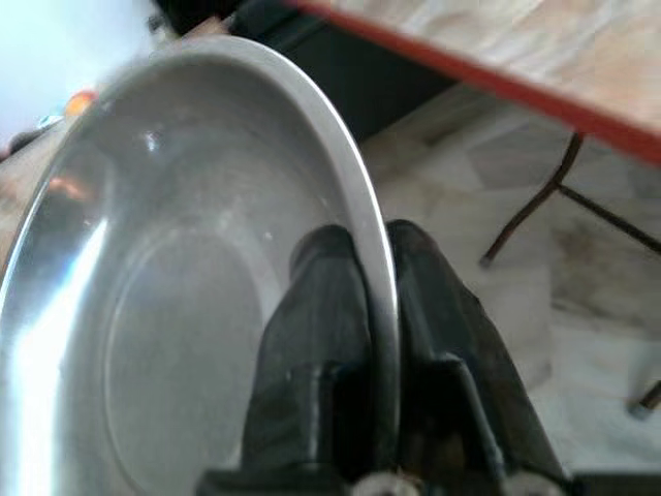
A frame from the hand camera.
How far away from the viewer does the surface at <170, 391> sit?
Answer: 14.2 cm.
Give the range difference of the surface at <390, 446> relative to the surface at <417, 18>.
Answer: -21.8 cm.
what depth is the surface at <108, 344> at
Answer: 17.7 cm.
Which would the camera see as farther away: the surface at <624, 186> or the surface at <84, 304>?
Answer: The surface at <624, 186>.
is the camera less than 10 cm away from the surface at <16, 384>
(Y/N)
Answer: N.
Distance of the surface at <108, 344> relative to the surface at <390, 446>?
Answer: 15.4 cm.
